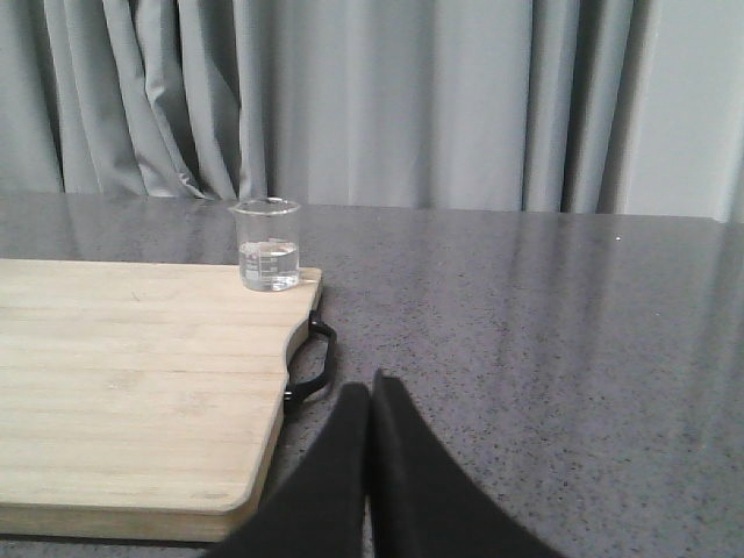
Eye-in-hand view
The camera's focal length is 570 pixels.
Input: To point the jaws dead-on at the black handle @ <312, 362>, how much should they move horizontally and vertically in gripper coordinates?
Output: Move the gripper 0.038 m left and 0.110 m down.
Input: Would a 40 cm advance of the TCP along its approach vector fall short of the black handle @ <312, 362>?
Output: no
